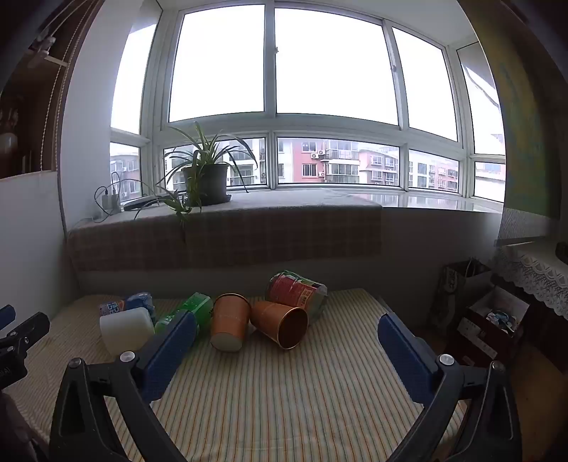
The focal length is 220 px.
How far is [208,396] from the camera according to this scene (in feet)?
0.773

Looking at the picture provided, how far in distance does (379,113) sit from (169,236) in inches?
58.99

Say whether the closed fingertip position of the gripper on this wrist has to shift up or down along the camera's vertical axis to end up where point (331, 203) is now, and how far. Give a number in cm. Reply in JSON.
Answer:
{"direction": "up", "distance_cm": 14.6}

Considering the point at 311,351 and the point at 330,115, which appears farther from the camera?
the point at 330,115

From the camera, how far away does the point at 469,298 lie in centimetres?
53.4

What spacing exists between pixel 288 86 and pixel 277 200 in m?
1.002

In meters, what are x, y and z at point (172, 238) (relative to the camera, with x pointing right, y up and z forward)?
(-0.271, 0.021, 0.482)

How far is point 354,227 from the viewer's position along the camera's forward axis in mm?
528

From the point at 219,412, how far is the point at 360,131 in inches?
58.25

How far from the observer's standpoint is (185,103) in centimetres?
102.7

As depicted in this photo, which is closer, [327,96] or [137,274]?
[137,274]

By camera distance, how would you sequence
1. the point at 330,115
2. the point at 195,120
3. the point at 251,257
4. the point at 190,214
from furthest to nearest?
the point at 330,115 > the point at 195,120 > the point at 251,257 > the point at 190,214

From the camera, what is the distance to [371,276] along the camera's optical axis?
0.582m

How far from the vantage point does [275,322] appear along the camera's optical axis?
32.1 cm

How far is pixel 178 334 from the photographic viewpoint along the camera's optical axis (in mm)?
87

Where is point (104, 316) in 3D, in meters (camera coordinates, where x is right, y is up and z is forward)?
(-0.309, -0.119, 0.268)

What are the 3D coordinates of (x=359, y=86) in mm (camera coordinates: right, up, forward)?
(512, 1099, 1132)

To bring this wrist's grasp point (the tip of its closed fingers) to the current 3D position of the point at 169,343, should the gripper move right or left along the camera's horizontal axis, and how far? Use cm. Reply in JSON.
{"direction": "left", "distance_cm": 5.0}

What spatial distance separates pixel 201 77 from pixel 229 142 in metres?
0.512

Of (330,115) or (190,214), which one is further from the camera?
(330,115)

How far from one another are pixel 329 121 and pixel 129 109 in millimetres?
1191

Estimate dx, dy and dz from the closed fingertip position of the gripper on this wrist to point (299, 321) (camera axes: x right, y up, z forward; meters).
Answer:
(0.025, -0.091, 0.231)

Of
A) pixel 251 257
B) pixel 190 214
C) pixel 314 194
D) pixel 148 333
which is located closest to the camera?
pixel 148 333

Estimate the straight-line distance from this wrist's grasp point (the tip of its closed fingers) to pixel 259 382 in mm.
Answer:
212

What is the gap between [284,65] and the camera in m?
1.032

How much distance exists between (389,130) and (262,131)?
2.821 ft

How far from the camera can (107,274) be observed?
48.8cm
